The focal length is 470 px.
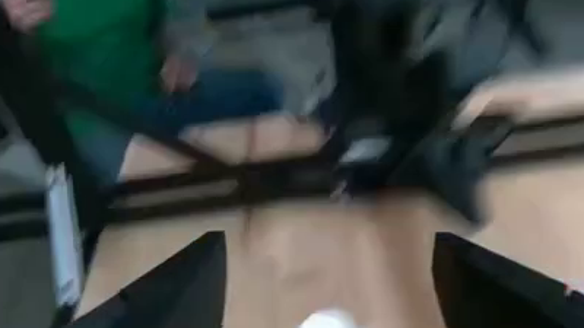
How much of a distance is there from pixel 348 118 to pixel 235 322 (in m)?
0.24

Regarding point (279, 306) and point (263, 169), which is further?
point (263, 169)

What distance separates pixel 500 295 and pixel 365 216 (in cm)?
48.5

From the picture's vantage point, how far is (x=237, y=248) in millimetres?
549

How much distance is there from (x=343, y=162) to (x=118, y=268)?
29.5 centimetres

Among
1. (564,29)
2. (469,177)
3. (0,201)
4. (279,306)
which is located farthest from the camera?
(564,29)

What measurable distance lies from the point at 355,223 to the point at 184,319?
0.49 metres

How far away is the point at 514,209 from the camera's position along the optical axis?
533mm

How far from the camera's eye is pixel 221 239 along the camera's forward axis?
0.10 meters

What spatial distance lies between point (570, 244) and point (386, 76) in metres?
0.27

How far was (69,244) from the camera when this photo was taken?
0.54 metres

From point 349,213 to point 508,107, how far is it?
0.929ft

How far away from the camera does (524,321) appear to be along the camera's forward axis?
71mm

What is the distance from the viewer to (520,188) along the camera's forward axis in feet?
1.82

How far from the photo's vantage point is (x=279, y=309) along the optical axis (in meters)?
0.48

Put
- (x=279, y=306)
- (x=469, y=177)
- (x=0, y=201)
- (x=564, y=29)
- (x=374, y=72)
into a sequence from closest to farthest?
(x=469, y=177) → (x=374, y=72) → (x=279, y=306) → (x=0, y=201) → (x=564, y=29)

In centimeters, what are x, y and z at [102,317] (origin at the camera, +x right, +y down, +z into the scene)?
(-2.7, 2.2, 6.7)

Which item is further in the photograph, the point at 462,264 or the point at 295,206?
the point at 295,206

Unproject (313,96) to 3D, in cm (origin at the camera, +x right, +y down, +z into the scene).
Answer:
(3.3, -10.5, 74.2)

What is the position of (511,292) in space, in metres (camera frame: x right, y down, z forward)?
(0.035, 0.020, 0.074)

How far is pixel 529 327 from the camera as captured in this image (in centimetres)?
7.0

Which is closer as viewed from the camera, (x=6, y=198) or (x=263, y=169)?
(x=263, y=169)

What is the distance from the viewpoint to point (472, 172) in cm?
38.4
